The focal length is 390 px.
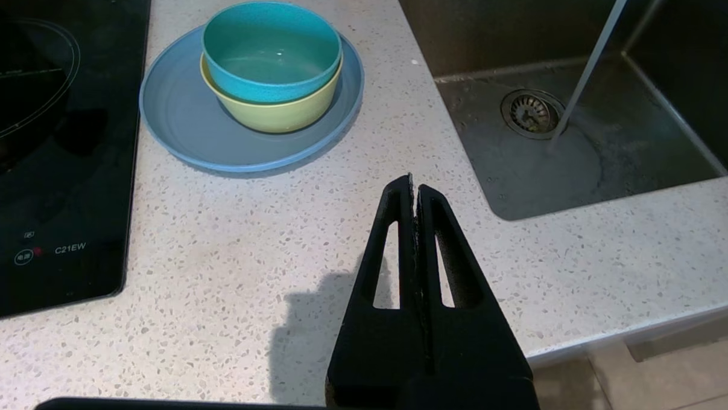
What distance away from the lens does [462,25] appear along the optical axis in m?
0.65

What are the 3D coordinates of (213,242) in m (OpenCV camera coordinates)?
(-0.115, 0.029, 0.305)

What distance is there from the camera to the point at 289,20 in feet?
1.19

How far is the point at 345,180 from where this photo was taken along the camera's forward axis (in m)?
0.34

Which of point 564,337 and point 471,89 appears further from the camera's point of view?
point 471,89

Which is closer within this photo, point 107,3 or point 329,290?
point 329,290

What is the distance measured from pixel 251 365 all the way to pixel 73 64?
352mm

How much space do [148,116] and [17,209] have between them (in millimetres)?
123

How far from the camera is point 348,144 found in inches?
13.94

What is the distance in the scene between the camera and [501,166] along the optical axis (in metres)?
0.64

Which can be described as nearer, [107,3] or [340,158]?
[340,158]

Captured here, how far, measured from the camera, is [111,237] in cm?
30.4

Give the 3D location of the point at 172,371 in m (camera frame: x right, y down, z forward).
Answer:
(-0.125, 0.109, 0.259)

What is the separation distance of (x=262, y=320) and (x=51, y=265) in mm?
163

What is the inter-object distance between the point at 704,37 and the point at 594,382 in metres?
0.87

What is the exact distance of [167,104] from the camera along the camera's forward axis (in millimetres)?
356

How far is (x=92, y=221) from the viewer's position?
311 millimetres

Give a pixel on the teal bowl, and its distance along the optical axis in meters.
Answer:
(269, 53), 0.382 meters
